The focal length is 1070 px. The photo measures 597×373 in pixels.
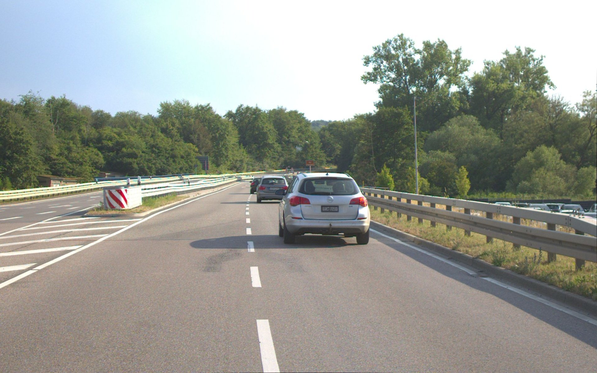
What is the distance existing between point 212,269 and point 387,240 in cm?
812

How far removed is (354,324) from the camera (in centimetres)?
1067

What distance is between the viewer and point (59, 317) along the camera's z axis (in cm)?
1100

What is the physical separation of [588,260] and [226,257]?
7.24 meters

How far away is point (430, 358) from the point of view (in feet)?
29.0

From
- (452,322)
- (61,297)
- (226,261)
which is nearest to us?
(452,322)

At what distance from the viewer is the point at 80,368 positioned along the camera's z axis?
27.0ft

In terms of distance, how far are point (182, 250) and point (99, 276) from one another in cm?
495

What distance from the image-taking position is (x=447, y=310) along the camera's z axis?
38.8 ft

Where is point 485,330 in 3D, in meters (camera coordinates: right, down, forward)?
(1.85, 1.43, 10.41)

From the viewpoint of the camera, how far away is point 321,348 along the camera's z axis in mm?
9342

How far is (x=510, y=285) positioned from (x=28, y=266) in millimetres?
7529

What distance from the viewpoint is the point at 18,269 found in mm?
16237

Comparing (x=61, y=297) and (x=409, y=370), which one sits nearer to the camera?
(x=409, y=370)

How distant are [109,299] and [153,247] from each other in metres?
8.38

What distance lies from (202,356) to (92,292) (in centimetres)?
466

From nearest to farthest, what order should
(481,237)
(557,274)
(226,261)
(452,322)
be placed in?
(452,322) < (557,274) < (226,261) < (481,237)

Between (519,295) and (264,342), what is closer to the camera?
(264,342)

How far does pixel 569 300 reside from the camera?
12.5 meters

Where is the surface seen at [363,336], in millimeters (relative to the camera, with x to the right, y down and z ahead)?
(627, 1430, 9957)

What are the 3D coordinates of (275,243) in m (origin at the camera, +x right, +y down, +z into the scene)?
(-0.44, 1.27, 22.36)

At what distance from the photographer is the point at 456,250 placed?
63.9 feet
